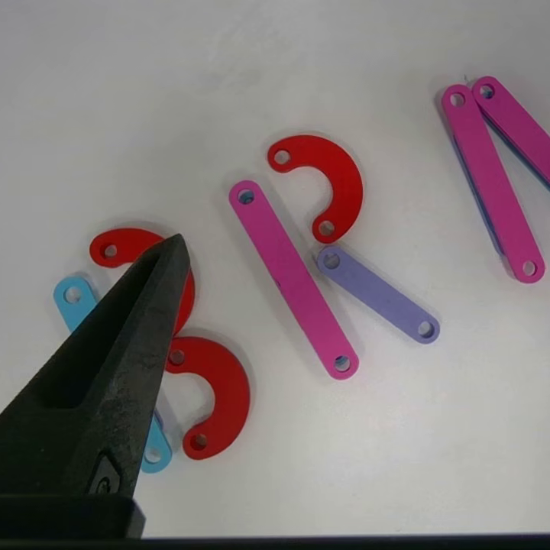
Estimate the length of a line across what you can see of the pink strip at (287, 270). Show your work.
Physical span ≈ 13.1 cm
Opposite edges: (238, 183), (349, 377)
Apparent span = √((349 − 238)² + (377 − 183)²) = 224 px
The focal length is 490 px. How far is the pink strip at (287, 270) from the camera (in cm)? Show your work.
Distance = focal length × physical span / apparent span = 490 × 13.1 / 224 = 28.7 cm
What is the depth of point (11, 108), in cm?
28.8
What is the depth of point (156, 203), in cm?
29.3
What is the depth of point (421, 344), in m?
0.305
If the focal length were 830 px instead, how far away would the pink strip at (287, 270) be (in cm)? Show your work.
Distance = focal length × physical span / apparent span = 830 × 13.1 / 224 = 48.5 cm
